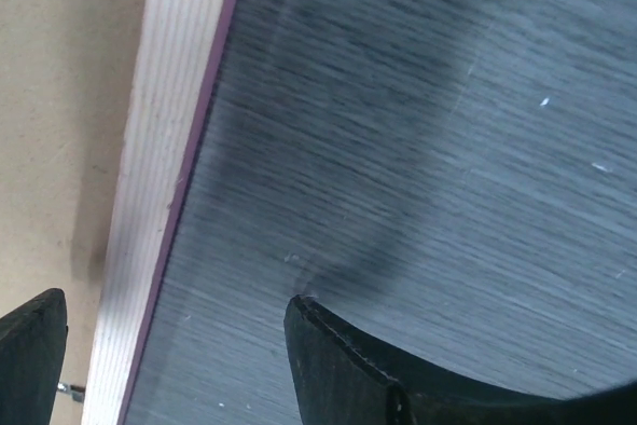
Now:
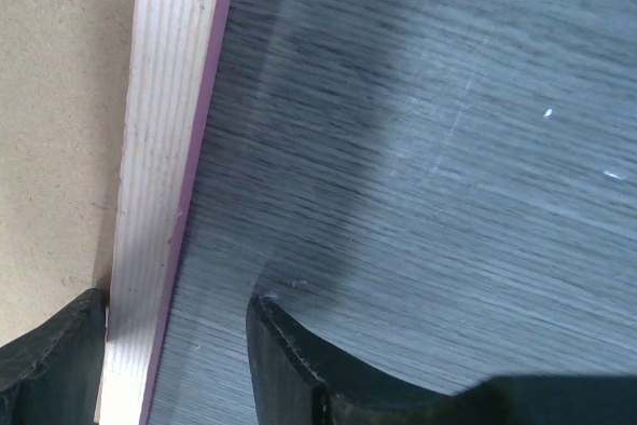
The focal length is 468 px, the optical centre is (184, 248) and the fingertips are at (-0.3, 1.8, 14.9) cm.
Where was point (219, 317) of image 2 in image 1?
[211, 288]
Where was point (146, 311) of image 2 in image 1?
[140, 276]
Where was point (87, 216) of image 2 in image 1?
[88, 178]
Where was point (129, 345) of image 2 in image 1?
[121, 310]
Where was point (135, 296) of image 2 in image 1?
[130, 260]
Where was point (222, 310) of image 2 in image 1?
[214, 281]
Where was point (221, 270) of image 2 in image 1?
[214, 241]
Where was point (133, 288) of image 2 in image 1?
[129, 252]
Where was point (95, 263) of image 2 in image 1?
[92, 226]
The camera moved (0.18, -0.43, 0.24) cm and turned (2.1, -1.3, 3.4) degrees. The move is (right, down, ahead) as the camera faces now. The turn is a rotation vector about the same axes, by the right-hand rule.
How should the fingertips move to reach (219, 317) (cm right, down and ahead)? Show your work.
Same point in image 1: (211, 288)
Lens distortion: small
Corrected for the turn = (211, 288) rotated by (-2.1, 1.3, -3.4) degrees = (225, 303)
Disparity in y = 303 - 317 = -14 px
Pixels from centre = 303 - 248 = 55 px
Depth = (focal length * move down - pixels from centre * move ahead) / disparity = (468 * (-0.43) - 55 * 0.24) / (-14) = (-201.24 - 13.2) / (-14) = -214.44 / (-14) = 15.3 cm
Right of the camera = (x - centre x) * depth / focal length = (219 - 184) * 15.3 / 468 = 1.1 cm
Down from the camera = (y - centre y) * depth / focal length = (317 - 248) * 15.3 / 468 = 2.3 cm
From the fingertips = (right, down, depth) - fingertips = (1.1, 2.3, 15.3) - (-0.3, 1.8, 14.9) = (1.4, 0.5, 0.4) cm
Would the fingertips close on that exact spot? yes
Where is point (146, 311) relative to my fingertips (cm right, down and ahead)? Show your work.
Same point in image 1: (140, 276)
Lens distortion: small
Corrected for the turn = (140, 276) rotated by (-2.1, 1.3, -3.4) degrees = (153, 295)
Disparity in y = 295 - 311 = -16 px
Pixels from centre = 295 - 248 = 47 px
Depth = (focal length * move down - pixels from centre * move ahead) / disparity = (468 * (-0.43) - 47 * 0.24) / (-16) = (-201.24 - 11.28) / (-16) = -212.52 / (-16) = 13.3 cm
Right of the camera = (x - centre x) * depth / focal length = (146 - 184) * 13.3 / 468 = -1.1 cm
Down from the camera = (y - centre y) * depth / focal length = (311 - 248) * 13.3 / 468 = 1.8 cm
From the fingertips = (right, down, depth) - fingertips = (-1.1, 1.8, 13.3) - (-0.3, 1.8, 14.9) = (-0.8, 0.0, -1.6) cm
Would the fingertips close on that exact spot? maybe
